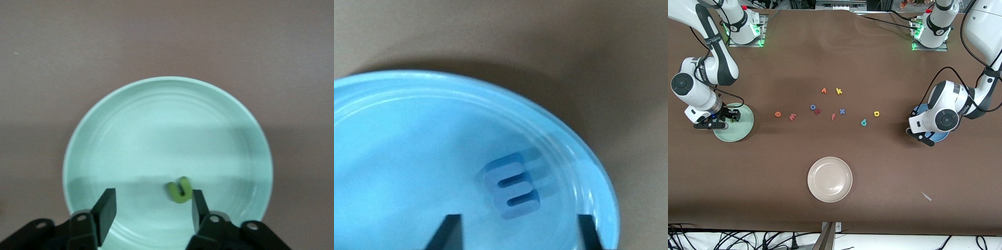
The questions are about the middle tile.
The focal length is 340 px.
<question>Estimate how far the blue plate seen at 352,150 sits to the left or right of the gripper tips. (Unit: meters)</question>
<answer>0.084 m to the left.</answer>
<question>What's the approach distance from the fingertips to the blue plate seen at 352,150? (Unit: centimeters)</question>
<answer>0.9 cm.</answer>
